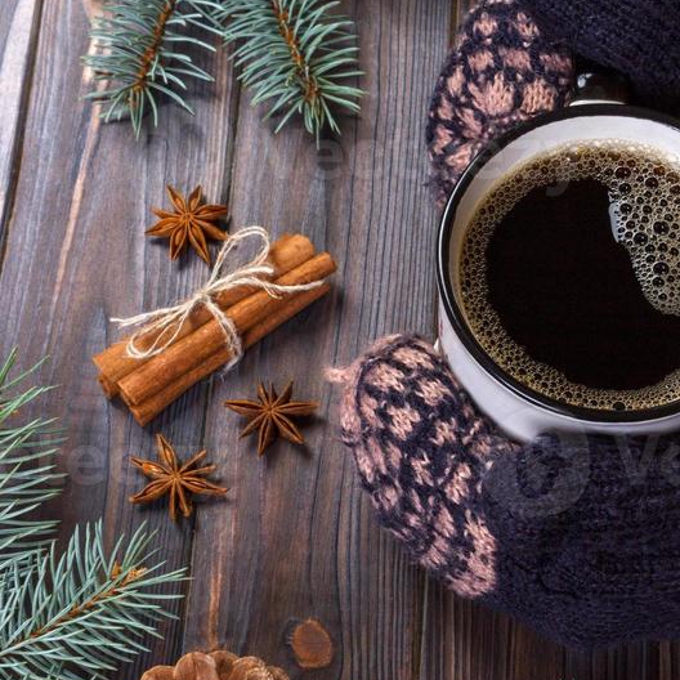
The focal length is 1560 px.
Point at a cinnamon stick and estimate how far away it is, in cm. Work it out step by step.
Position in the image: (233, 295)
Edges: (99, 377), (311, 241)
Span in the image = sqrt((311 - 99)^2 + (377 - 241)^2) = 252 px
Physical span: about 7.5 cm
Depth = focal length * physical span / span in the image = 1560 * 7.5 / 252 = 46.4 cm
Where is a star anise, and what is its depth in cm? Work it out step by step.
Position in the image: (175, 479)
Edges: (133, 462), (227, 492)
Span in the image = sqrt((227 - 133)^2 + (492 - 462)^2) = 99 px
Physical span: about 3.0 cm
Depth = focal length * physical span / span in the image = 1560 * 3.0 / 99 = 47.3 cm
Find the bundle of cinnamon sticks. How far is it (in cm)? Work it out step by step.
Position in the image: (210, 335)
Edges: (107, 394), (329, 255)
Span in the image = sqrt((329 - 107)^2 + (394 - 255)^2) = 262 px
Physical span: about 7.8 cm
Depth = focal length * physical span / span in the image = 1560 * 7.8 / 262 = 46.4 cm
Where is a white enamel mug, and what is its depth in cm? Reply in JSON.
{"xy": [636, 133], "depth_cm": 41.1}
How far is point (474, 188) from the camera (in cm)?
40.7
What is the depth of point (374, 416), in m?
0.443
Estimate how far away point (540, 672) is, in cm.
46.7
